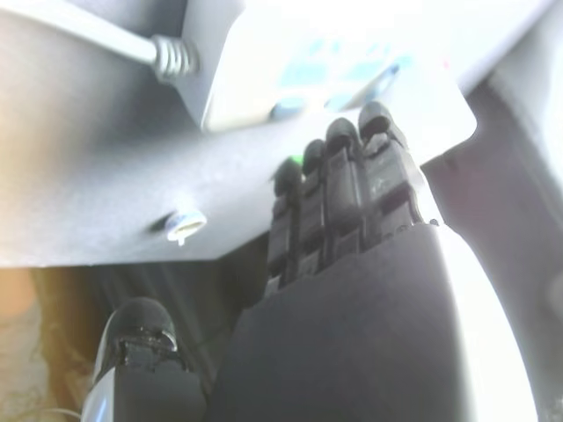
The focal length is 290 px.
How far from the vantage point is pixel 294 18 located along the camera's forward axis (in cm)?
10.3

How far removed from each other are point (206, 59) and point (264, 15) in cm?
2.8

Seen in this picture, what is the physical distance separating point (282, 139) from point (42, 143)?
18.2 cm

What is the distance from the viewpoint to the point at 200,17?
104mm

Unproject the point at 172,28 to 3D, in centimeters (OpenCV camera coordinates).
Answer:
(-5.1, -7.9, 11.5)

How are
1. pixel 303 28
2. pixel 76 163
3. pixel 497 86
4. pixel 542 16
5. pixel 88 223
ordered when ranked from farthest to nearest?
pixel 497 86
pixel 542 16
pixel 88 223
pixel 76 163
pixel 303 28

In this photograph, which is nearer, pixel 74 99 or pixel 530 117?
pixel 74 99

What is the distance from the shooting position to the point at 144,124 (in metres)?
0.161

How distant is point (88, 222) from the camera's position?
8.85 inches

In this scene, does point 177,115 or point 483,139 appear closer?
point 177,115

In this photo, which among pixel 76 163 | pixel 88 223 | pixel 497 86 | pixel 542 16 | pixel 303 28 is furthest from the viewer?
pixel 497 86

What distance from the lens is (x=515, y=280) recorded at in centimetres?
54.9

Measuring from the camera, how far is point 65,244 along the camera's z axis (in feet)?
0.773

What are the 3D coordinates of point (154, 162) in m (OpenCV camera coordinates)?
(-0.101, -0.043, 0.199)

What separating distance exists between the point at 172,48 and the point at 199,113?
2.9cm

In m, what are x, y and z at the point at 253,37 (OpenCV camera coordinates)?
(-0.017, -0.066, 0.102)

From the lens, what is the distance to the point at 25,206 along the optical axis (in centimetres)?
16.6

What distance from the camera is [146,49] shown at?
0.326ft

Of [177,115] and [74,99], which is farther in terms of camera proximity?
[177,115]

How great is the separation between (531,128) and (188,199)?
58.1 cm

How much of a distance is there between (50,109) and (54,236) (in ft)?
0.442

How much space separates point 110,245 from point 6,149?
7.14 inches

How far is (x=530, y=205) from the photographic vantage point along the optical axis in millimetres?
536
